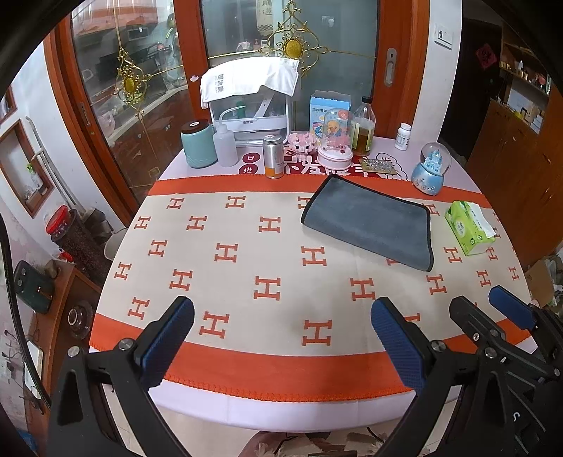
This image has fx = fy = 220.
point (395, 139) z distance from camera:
73.3cm
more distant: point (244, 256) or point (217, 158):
point (217, 158)
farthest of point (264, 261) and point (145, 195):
point (145, 195)
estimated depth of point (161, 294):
37.4cm
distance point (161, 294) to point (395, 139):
94.7cm
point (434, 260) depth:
39.1cm
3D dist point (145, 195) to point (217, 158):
83.7cm
